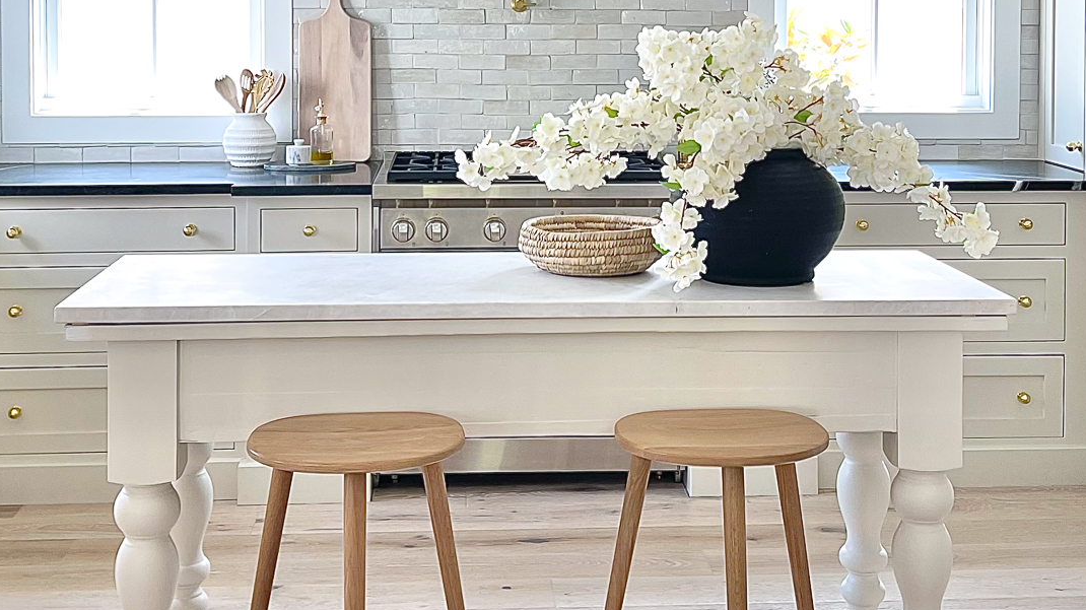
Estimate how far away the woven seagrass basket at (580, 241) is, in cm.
279.1
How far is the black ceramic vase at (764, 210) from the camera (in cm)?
268.2
